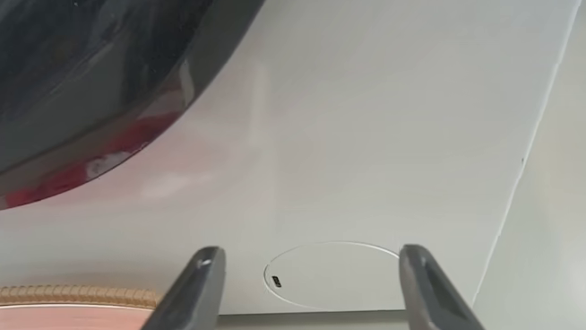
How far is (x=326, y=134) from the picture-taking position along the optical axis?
9.41 inches

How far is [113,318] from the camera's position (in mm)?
281

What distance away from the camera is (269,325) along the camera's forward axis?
0.40 meters

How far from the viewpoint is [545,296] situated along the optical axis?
1.220 feet

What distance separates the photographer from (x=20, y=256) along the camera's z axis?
336mm

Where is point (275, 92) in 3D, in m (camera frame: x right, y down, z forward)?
(-0.008, -0.034, 0.224)

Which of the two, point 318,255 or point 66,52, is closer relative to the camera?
point 66,52

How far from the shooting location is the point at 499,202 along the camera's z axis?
271 mm

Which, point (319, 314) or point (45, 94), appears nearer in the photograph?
point (45, 94)

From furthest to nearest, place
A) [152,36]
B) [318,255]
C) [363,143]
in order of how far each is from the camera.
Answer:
1. [318,255]
2. [363,143]
3. [152,36]

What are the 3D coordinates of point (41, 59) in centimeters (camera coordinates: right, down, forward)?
(-10.3, -4.2, 20.0)

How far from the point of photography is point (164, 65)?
0.20 metres

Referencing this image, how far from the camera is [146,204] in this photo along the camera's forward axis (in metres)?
0.29

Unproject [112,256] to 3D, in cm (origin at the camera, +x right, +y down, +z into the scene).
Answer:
(-13.2, 6.7, 32.7)

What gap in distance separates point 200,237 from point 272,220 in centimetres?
5.5

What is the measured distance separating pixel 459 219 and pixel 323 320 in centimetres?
17.7

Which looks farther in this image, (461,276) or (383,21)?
(461,276)

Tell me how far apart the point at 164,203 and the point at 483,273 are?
23.7 centimetres

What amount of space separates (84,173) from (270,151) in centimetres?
9.8

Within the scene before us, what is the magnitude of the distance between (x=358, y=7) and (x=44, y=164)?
0.553 feet

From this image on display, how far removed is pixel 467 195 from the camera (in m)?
0.27

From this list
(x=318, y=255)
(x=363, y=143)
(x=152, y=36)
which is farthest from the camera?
(x=318, y=255)

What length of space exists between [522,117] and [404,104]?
0.06m
